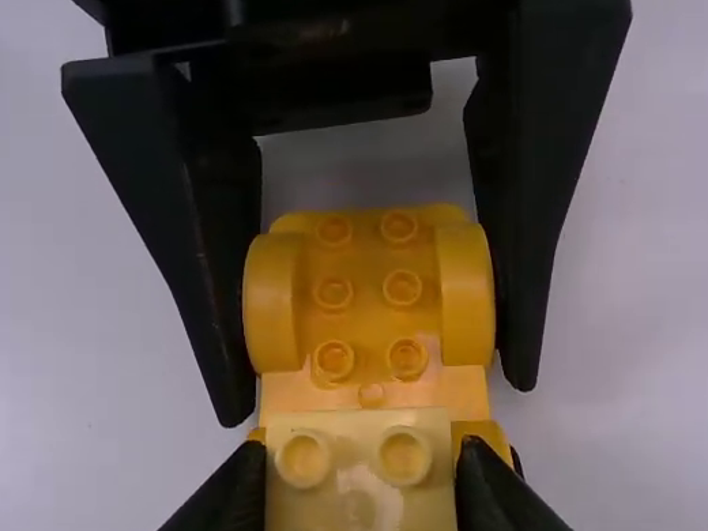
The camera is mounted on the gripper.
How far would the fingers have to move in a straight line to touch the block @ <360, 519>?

around 0.010 meters

